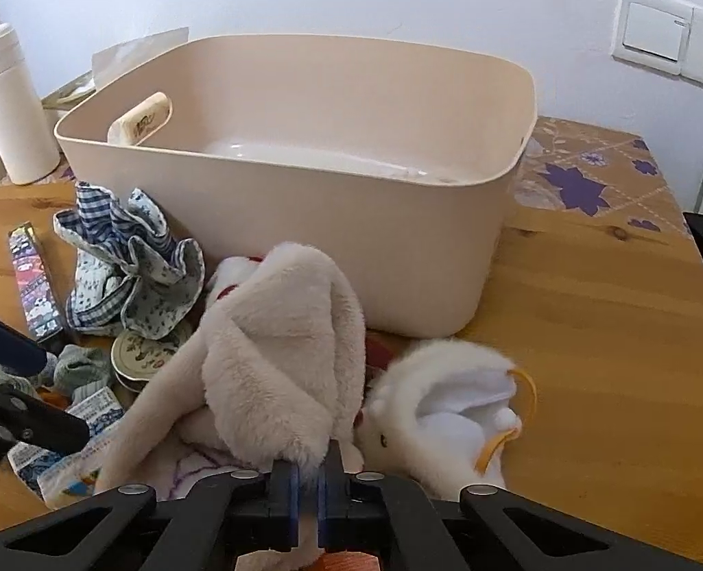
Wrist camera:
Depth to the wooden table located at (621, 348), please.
About 29.2 cm
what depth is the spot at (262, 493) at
About 9.7 cm
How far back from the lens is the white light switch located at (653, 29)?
About 42.2 cm
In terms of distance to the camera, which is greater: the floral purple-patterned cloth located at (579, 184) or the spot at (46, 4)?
The spot at (46, 4)
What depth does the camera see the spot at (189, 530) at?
About 7.0 cm
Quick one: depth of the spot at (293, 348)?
About 12.7 cm
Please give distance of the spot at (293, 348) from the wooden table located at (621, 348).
About 24.9 cm
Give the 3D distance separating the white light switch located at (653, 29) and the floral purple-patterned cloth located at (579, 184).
About 21.1 cm
